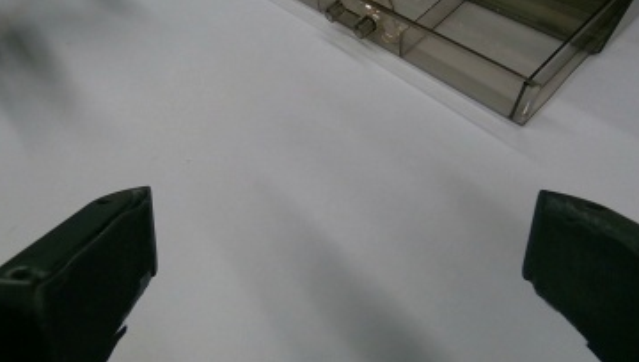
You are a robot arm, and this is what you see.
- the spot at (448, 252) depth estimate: 0.172 metres
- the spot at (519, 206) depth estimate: 0.177 metres
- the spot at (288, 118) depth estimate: 0.222 metres
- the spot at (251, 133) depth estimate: 0.220 metres
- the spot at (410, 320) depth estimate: 0.161 metres
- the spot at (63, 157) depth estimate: 0.233 metres
